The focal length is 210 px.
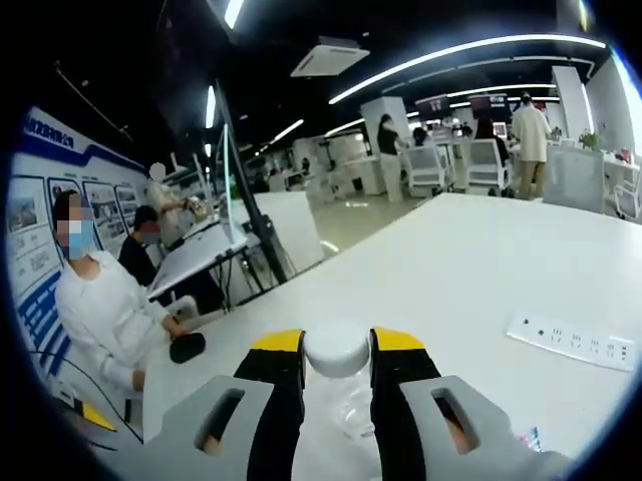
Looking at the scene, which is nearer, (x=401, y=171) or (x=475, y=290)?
(x=475, y=290)

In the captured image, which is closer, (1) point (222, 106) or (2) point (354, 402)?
(2) point (354, 402)

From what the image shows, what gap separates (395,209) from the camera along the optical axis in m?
3.119

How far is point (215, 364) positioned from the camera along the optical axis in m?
0.285

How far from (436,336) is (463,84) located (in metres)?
5.791

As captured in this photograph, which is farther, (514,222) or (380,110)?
(380,110)

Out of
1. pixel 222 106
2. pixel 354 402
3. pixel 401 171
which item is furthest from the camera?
pixel 401 171

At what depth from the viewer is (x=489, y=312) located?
0.811 feet

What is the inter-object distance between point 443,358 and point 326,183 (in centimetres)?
473.3

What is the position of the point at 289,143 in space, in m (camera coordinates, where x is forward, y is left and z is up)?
(4.540, 1.014, 2.076)

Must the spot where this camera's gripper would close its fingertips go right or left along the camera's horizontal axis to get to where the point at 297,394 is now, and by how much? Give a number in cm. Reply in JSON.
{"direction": "left", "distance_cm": 2.3}

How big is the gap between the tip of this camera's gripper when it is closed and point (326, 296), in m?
0.304

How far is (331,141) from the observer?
15.013 ft

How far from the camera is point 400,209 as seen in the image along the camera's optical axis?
3.093m

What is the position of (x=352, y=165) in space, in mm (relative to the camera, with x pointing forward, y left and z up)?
(4380, -413, 1448)

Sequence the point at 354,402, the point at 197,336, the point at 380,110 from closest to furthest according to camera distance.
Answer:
the point at 354,402
the point at 197,336
the point at 380,110

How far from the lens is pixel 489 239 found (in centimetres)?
41.8

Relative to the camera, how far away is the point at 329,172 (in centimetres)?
473.6

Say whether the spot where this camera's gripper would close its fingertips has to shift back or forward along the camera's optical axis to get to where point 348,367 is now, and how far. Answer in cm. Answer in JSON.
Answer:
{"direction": "back", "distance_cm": 4.1}

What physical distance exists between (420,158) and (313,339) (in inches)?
111.36

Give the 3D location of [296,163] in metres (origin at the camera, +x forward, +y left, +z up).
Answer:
(4.641, 0.843, 1.596)

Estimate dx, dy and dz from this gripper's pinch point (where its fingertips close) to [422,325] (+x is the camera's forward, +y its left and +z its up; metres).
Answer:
(0.154, -0.125, -0.085)

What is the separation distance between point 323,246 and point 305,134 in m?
3.192

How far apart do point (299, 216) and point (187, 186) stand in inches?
136.04

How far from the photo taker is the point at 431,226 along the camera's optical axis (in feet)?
1.895

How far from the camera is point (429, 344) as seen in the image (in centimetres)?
24.4

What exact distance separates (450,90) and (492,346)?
5.648 m
